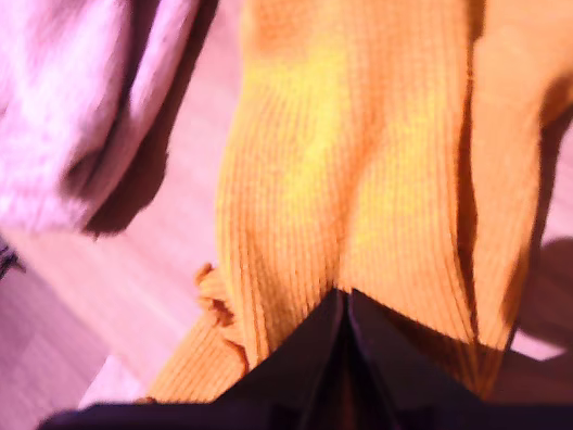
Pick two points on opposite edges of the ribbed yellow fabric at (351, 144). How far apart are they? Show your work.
Physical size ≈ 8.2 cm
Edge pixels: (233, 128), (538, 170)
Size in pixels = √((538 − 233)² + (170 − 128)²) = 308 px
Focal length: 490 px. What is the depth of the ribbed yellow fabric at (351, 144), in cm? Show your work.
Distance from the camera = focal length × physical size / size in pixels = 490 × 8.2 / 308 = 13.0 cm
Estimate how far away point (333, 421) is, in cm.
10.9
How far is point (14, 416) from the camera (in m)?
1.12
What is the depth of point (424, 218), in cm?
12.4
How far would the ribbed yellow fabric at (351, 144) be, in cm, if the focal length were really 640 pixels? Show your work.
Distance from the camera = focal length × physical size / size in pixels = 640 × 8.2 / 308 = 17.0 cm
